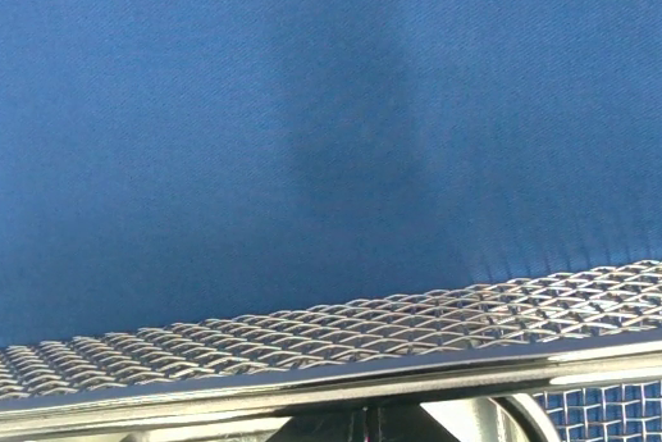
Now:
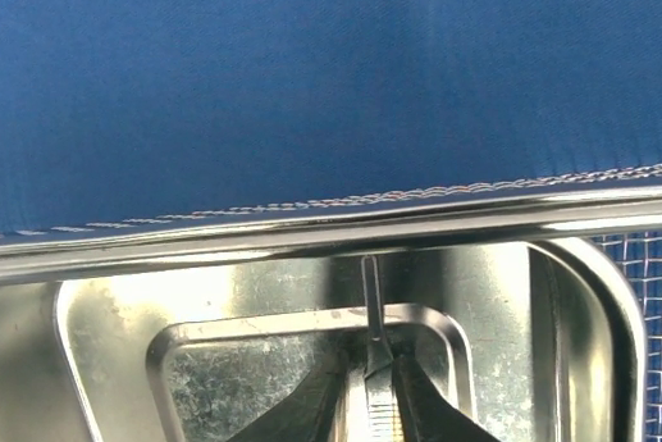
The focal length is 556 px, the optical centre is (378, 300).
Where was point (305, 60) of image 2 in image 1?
[249, 182]
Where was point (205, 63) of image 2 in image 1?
[155, 186]
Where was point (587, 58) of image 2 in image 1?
[512, 173]
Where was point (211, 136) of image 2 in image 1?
[165, 252]
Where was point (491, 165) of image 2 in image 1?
[431, 271]
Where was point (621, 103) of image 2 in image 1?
[547, 211]
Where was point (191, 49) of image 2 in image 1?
[141, 174]
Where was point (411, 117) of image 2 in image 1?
[353, 229]
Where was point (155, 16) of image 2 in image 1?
[105, 145]
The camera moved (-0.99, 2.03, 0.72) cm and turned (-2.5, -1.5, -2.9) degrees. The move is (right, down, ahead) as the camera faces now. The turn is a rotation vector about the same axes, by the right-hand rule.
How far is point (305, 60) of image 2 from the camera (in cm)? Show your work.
Same point in image 1: (249, 182)
Lens distortion: small
Corrected for the turn = (249, 182) rotated by (2.5, 1.5, 2.9) degrees = (270, 151)
Disparity in y = 151 - 60 = 91 px
Pixels from centre = 151 - 300 = -149 px
Depth = (focal length * move down - pixels from centre * move ahead) / disparity = (556 * 2.03 - (-149) * 0.72) / 91 = (1128.68 - (-107.28)) / 91 = 1235.96 / 91 = 13.6 cm
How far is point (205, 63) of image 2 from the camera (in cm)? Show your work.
Same point in image 1: (155, 186)
Lens distortion: small
Corrected for the turn = (155, 186) rotated by (2.5, 1.5, 2.9) degrees = (176, 151)
Disparity in y = 151 - 63 = 88 px
Pixels from centre = 151 - 300 = -149 px
Depth = (focal length * move down - pixels from centre * move ahead) / disparity = (556 * 2.03 - (-149) * 0.72) / 88 = (1128.68 - (-107.28)) / 88 = 1235.96 / 88 = 14.0 cm
